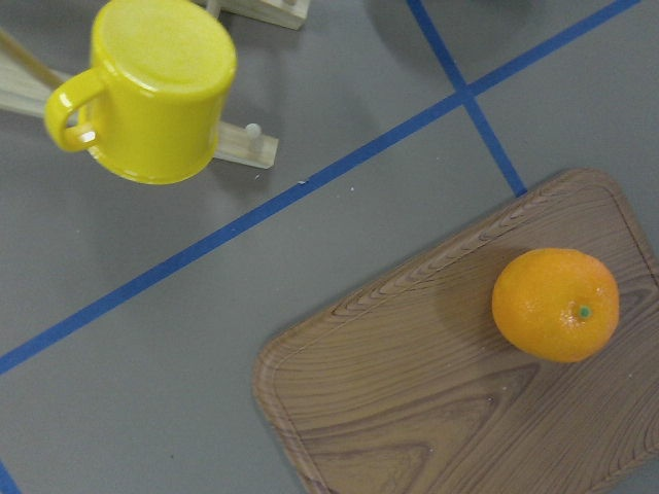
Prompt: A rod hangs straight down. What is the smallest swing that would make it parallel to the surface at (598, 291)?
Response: Around 77 deg.

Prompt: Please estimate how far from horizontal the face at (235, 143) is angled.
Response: Around 21 deg.

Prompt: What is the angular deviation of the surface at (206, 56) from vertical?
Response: Around 63 deg.

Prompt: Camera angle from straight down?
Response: Around 7 deg.

